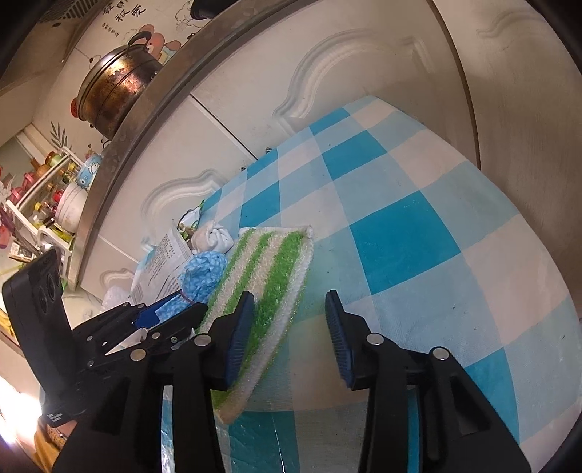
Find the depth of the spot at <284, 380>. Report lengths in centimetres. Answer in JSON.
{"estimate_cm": 11.6}
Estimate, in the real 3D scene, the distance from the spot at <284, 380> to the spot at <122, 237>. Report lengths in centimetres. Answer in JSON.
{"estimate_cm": 51.1}
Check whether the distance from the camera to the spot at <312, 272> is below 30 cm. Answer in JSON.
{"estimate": true}
